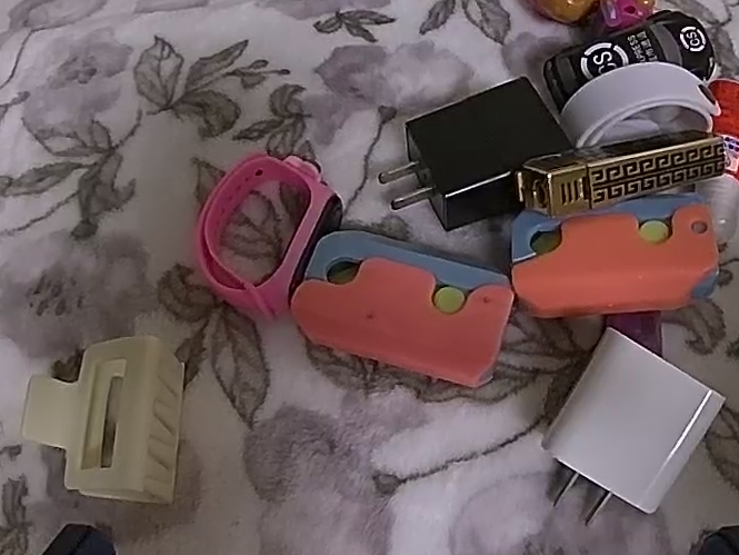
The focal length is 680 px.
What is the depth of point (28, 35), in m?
0.315
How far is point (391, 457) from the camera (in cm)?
22.3
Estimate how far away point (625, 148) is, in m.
0.224
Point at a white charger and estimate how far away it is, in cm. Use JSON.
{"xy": [636, 417], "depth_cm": 19.2}
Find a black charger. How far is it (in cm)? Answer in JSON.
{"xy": [469, 146], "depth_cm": 23.7}
